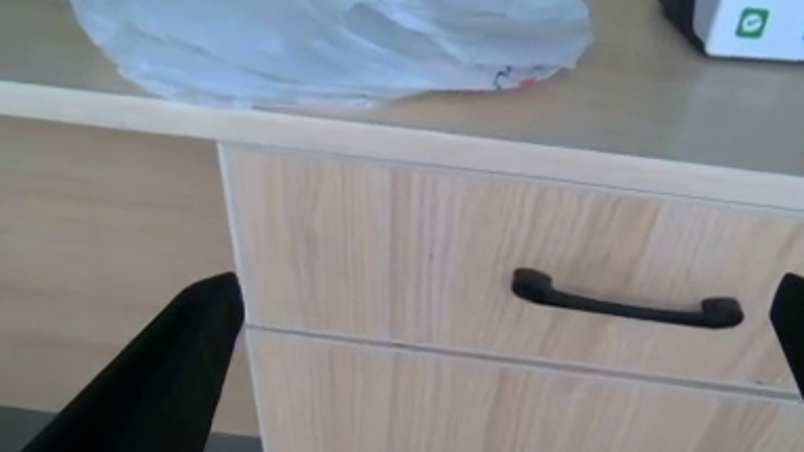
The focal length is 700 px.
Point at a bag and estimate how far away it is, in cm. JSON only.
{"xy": [237, 17], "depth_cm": 33.6}
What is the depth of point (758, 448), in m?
0.447
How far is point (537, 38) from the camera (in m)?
0.345
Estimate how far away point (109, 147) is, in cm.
97.5
